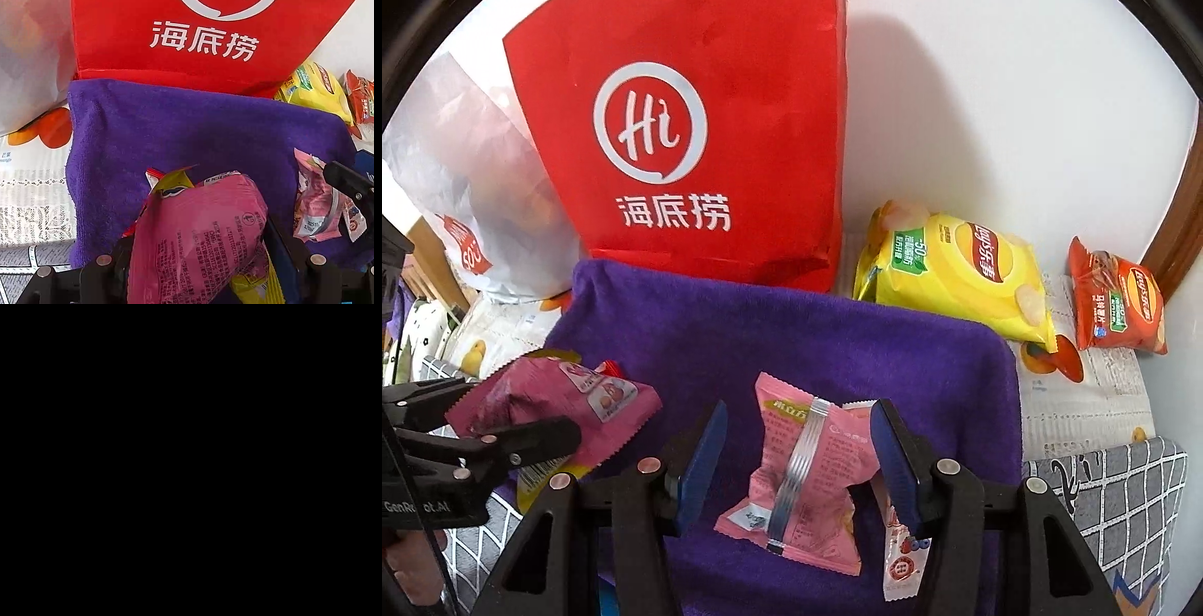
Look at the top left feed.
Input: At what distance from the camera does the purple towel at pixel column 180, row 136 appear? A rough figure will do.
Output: ~21 centimeters.
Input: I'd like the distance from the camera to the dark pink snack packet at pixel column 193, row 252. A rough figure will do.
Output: ~7 centimeters.
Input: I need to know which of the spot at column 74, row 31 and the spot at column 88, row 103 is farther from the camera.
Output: The spot at column 88, row 103.
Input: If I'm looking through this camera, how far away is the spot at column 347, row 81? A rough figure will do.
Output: ~36 centimeters.
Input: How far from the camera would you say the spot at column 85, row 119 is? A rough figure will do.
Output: ~17 centimeters.
